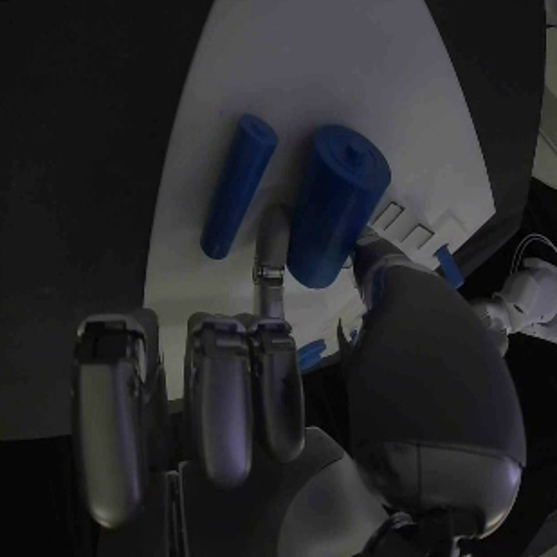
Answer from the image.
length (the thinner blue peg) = 0.047m
